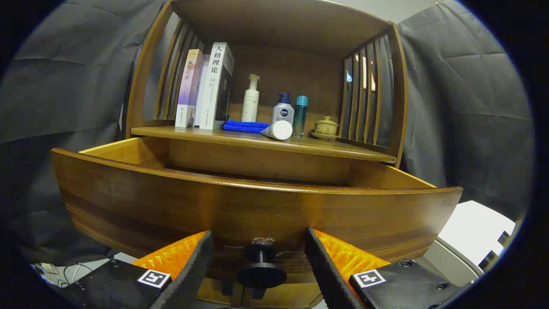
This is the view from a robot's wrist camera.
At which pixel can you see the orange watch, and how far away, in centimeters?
I don't see an orange watch.
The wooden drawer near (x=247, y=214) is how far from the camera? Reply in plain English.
12.9 cm, roughly.
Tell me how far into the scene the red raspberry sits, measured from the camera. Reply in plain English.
This photo doesn't show any red raspberry.
